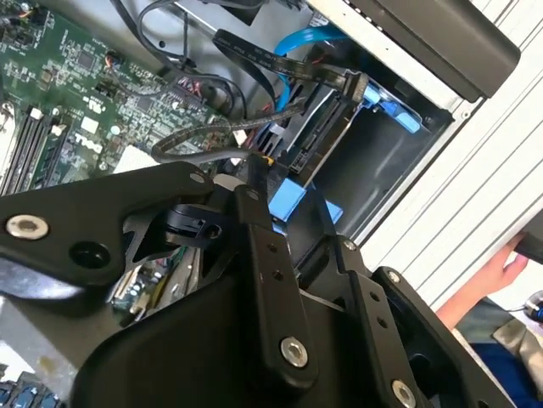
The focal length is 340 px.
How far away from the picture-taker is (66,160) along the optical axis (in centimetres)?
33.2

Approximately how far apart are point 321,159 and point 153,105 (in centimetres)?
18.6

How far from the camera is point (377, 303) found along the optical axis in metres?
0.09

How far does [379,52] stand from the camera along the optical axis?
0.17 metres

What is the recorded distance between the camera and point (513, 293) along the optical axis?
2.024 ft

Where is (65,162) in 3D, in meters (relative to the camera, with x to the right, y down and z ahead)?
(-0.204, -0.040, 0.333)

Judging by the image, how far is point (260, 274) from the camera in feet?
0.26

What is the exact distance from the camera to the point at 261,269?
8.2cm

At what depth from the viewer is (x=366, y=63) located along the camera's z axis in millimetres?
194

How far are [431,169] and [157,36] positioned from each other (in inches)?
12.59

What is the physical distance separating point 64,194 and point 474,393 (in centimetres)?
10.8

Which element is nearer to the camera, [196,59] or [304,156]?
[304,156]

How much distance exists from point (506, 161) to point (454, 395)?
387mm

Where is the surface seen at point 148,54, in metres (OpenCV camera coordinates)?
(-0.112, -0.135, 0.306)

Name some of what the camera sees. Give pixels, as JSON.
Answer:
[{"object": "black flat wire", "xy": [255, 53]}, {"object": "light-blue wire", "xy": [316, 36]}]

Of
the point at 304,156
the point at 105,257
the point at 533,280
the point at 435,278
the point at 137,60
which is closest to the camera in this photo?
the point at 105,257

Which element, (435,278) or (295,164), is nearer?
(295,164)

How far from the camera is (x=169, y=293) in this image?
1.154 ft
